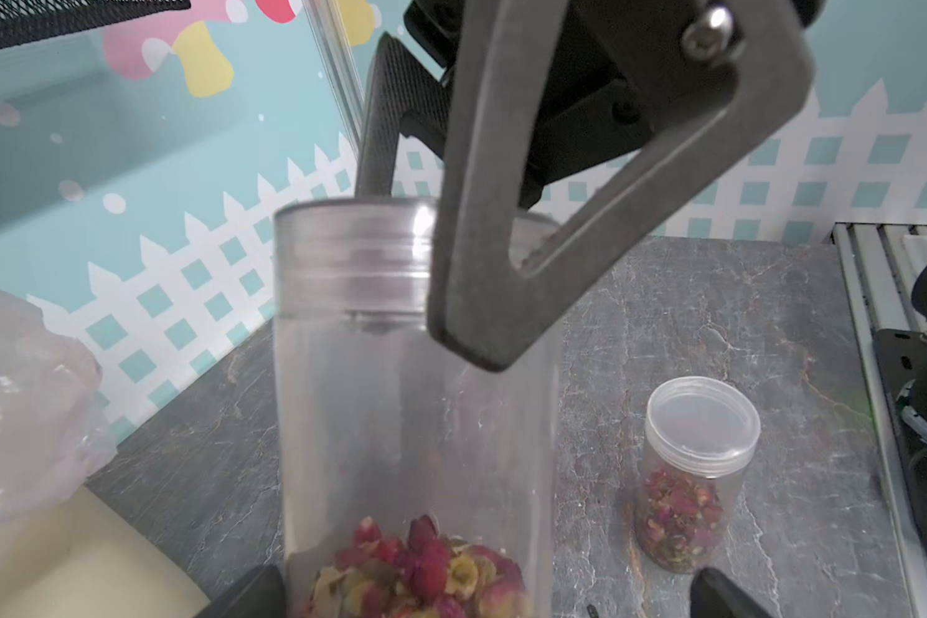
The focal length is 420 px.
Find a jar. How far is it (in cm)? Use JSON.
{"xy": [700, 418], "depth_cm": 22.5}
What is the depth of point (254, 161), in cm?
61.9
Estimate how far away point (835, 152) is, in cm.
49.0
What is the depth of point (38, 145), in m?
0.422
